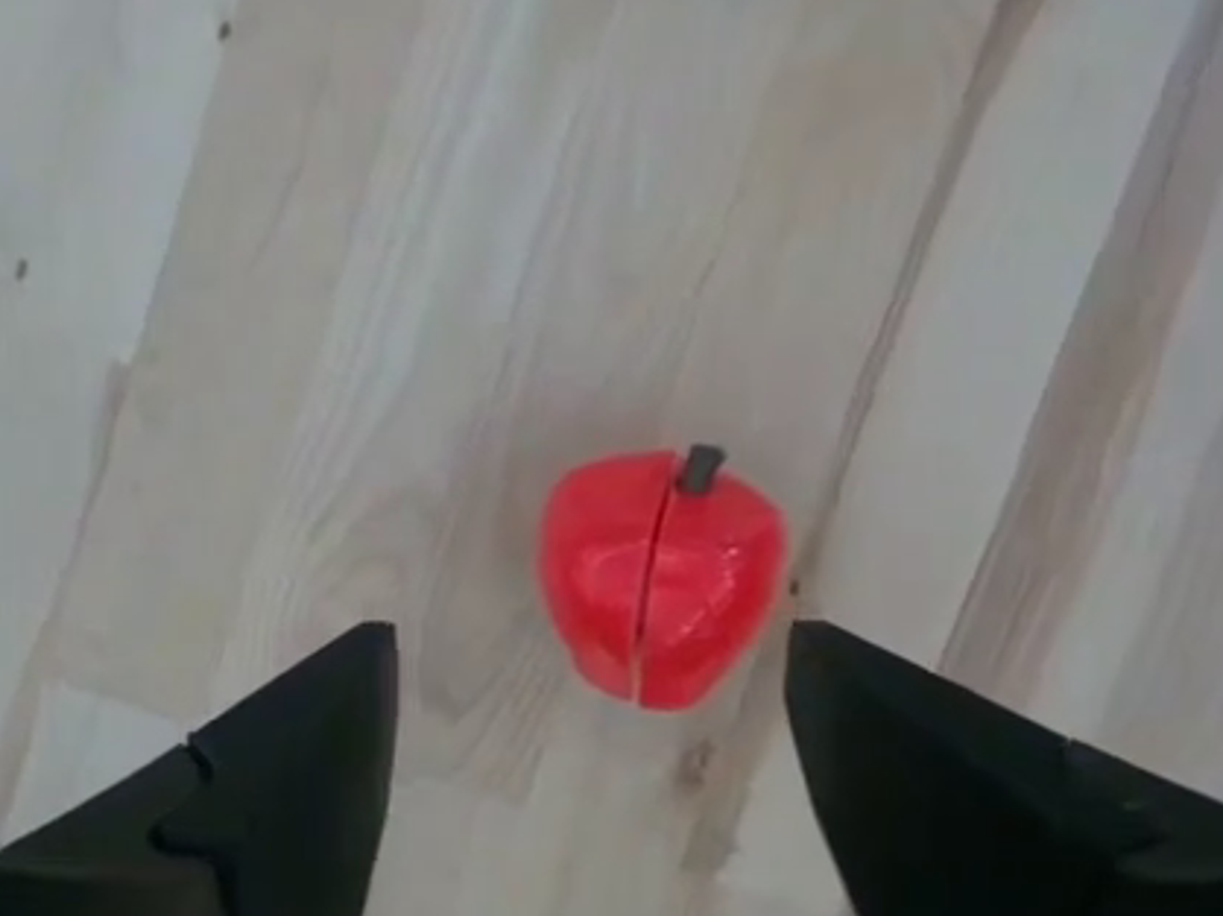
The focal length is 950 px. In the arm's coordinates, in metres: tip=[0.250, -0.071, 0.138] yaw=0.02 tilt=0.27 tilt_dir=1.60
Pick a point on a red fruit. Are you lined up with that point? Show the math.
Red fruit: at (659, 531)
Going straight down, the gripper lands at: (562, 556)
Error right in the picture ≈ 0.021 m
Error up in the picture ≈ 0.007 m
Picture right, in the arm's axes = (cos(yaw), sin(yaw)) = (cos(0.02), sin(0.02)) = (1.000, 0.020)
Picture up, in the arm's axes = (-sin(yaw), cos(yaw)) = (-0.020, 1.000)
Move = error right × picture right + error up × picture up = 0.021 × (1.000, 0.020) + 0.007 × (-0.020, 1.000) = (0.021, 0.007) m
Goal = tip + move = (0.250, -0.071) + (0.021, 0.007) = (0.271, -0.064) m
Length of the move = √(0.021² + 0.007²) = 0.022 m
Lined up (within 0.02 m)? 0.022 ≥ 0.02, so no
